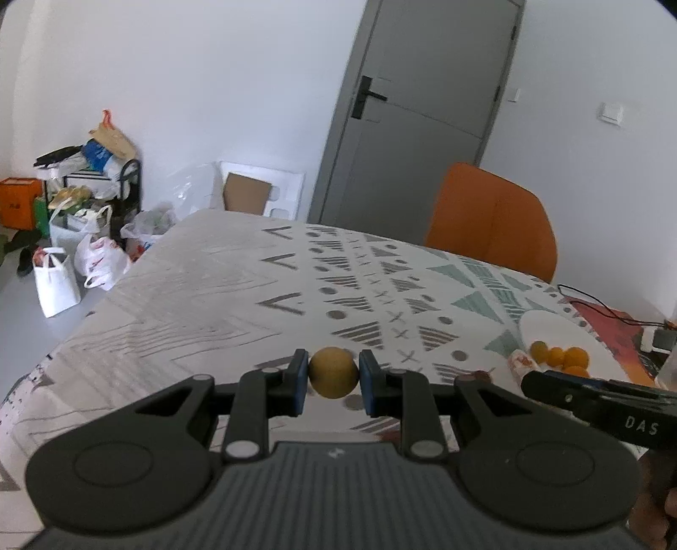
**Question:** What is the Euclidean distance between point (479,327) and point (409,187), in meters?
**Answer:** ~1.479 meters

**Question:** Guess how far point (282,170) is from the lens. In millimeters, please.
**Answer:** ~1579 millimeters

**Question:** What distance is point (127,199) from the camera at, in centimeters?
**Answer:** ~137.8 centimeters

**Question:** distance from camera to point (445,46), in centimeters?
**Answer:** ~126.5 centimeters

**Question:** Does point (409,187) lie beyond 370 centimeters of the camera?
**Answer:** nope

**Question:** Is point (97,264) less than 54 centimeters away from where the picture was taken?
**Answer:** nope

